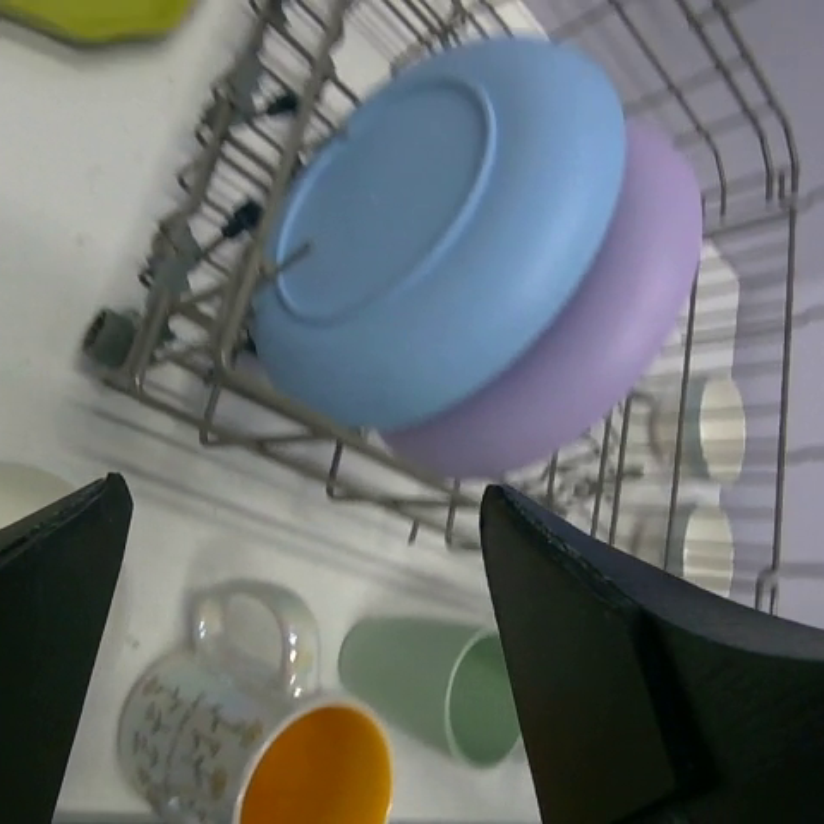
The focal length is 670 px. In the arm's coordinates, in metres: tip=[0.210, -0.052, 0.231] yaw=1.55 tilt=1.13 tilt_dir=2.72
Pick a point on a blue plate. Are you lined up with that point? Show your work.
Blue plate: pixel (452, 215)
Spot straight below the gripper: (13, 485)
Gap right in the picture ~ 0.099 m
Gap up in the picture ~ 0.104 m
Picture right, in the arm's axes = (cos(yaw), sin(yaw)) = (cos(1.55), sin(1.55)) = (0.021, 1.000)
Picture up, in the arm's axes = (-sin(yaw), cos(yaw)) = (-1.000, 0.021)
Move = gap right * picture right + gap up * picture up = 0.099 * (0.021, 1.000) + 0.104 * (-1.000, 0.021) = (-0.102, 0.101) m
Target = tip + move = (0.210, -0.052) + (-0.102, 0.101) = (0.108, 0.049) m
Length of the move = sqrt((-0.102)**2 + 0.101**2) = 0.144 m
Lined up (within 0.02 m)? 0.144 >= 0.02, so no
